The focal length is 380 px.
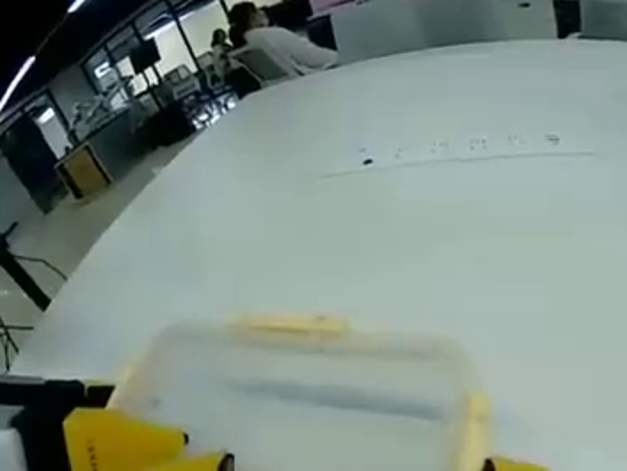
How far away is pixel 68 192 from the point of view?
15.834ft

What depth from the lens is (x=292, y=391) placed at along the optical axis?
19.1 cm

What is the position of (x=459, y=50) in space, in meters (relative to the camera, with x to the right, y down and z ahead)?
(0.323, -0.442, 0.752)

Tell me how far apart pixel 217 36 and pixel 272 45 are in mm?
3269

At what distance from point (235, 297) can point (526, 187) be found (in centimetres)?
27.5

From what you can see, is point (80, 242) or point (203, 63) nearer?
point (80, 242)

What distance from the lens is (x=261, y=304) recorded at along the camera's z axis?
0.984ft

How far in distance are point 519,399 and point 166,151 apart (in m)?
4.54

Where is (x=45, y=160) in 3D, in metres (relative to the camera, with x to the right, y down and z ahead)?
(-4.051, -1.246, 4.528)

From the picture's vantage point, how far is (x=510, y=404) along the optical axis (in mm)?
161

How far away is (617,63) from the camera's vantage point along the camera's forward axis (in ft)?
1.58

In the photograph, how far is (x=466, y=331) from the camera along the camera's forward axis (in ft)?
0.68

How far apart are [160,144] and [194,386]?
4.93 metres

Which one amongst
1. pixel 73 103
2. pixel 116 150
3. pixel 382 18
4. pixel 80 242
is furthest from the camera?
pixel 73 103

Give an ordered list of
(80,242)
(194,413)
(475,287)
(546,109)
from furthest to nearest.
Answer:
1. (80,242)
2. (546,109)
3. (475,287)
4. (194,413)

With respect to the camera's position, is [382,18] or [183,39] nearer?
[382,18]

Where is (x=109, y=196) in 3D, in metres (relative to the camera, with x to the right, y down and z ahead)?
(-2.311, -0.496, 3.788)

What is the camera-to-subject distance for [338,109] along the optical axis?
2.072 feet

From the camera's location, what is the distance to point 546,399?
0.506ft

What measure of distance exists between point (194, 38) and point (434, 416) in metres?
5.62

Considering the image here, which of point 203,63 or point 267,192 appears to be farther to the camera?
point 203,63

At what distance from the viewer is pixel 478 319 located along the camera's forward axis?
0.694 feet

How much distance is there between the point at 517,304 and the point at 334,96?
0.60 meters
